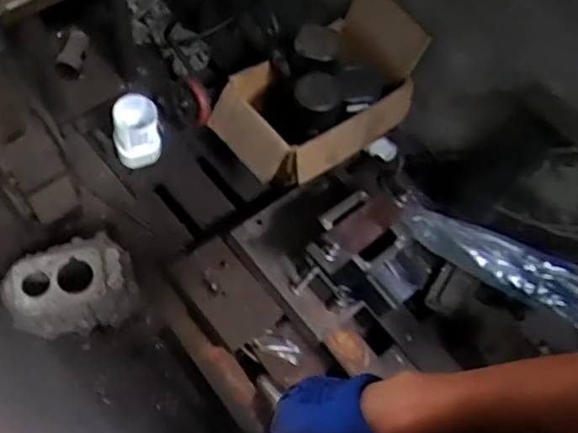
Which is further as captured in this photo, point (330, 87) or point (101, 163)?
point (101, 163)

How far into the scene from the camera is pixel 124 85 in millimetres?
1532

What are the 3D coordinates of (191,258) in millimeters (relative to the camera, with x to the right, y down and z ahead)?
(-223, 96, 1309)

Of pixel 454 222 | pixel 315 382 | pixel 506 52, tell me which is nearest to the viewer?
pixel 315 382

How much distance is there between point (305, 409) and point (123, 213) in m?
1.02

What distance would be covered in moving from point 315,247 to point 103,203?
557 millimetres

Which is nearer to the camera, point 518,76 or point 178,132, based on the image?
point 518,76

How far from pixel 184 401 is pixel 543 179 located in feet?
3.01

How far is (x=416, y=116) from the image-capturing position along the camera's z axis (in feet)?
4.76

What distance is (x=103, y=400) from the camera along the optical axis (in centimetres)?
129.9

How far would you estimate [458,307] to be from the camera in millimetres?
1368

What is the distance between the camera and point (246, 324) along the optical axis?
1.31 metres

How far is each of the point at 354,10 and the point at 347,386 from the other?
41.05 inches

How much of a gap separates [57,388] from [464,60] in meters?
1.15

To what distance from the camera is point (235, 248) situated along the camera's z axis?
1.33 metres

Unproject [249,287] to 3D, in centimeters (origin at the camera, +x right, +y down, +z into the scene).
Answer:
(-9.1, 16.0, 131.4)

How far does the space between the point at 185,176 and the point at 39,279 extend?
0.44m

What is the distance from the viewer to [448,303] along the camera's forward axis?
1.41 meters

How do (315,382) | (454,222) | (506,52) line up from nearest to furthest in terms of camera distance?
1. (315,382)
2. (506,52)
3. (454,222)

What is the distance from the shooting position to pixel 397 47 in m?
1.36

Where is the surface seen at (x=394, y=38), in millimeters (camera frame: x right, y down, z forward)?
(230, -397, 1341)

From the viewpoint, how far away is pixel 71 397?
50.69 inches

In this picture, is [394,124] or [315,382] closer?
[315,382]
